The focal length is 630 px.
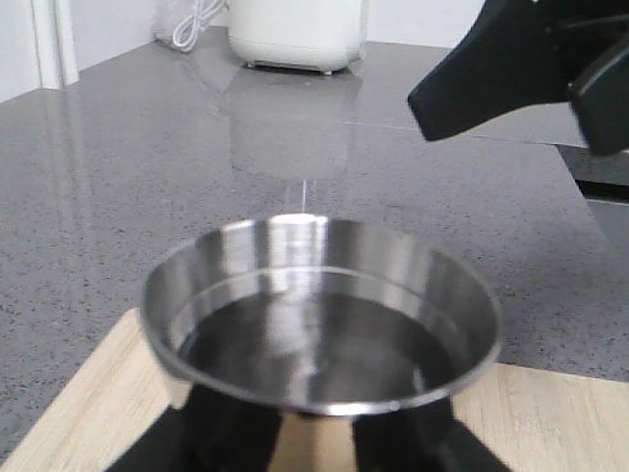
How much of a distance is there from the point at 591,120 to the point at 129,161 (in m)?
0.479

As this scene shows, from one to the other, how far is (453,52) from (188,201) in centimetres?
31.0

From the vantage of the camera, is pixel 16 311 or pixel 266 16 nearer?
pixel 16 311

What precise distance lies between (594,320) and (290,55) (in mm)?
669

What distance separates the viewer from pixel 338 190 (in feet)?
1.842

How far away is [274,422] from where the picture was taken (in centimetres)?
7.0

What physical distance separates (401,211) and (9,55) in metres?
0.503

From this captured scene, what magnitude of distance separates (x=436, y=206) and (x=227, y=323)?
1.509ft

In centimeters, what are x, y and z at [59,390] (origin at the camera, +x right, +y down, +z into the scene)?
(-12.2, 7.4, 30.5)

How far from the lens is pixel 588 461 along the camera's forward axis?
26.9cm

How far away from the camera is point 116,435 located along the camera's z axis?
0.849ft

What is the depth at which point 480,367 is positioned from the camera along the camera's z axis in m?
0.082

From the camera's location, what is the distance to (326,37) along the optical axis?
934 millimetres

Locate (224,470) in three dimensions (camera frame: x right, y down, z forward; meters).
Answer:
(-0.012, 0.030, 0.082)

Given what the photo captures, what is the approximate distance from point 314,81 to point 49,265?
600 mm

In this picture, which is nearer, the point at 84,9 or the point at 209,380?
the point at 209,380

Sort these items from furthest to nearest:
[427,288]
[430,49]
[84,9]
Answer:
[430,49] > [84,9] > [427,288]

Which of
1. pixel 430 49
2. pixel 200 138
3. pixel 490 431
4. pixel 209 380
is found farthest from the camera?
pixel 430 49

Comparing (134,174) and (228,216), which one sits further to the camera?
(134,174)

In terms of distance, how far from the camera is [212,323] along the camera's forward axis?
0.104 meters

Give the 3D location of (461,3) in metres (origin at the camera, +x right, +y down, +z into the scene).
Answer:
(0.278, -0.442, 1.214)

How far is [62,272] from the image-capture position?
0.405m

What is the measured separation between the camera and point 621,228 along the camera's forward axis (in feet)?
2.506
